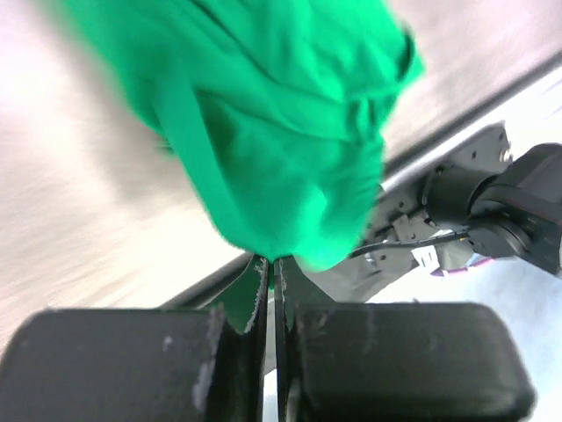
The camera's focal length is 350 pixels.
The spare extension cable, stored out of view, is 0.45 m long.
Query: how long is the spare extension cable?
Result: The spare extension cable is 0.45 m long.
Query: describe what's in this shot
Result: A blurry wrist-camera view of a black gripper at a bunched green cloth over a pale wood-toned surface, with dark mechanical hardware and a cable on the right.
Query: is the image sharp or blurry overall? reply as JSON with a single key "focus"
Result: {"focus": "blurry"}
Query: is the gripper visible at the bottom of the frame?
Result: Yes, it is.
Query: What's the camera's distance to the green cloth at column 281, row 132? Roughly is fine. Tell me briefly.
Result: The camera is 28 centimetres from the green cloth at column 281, row 132.
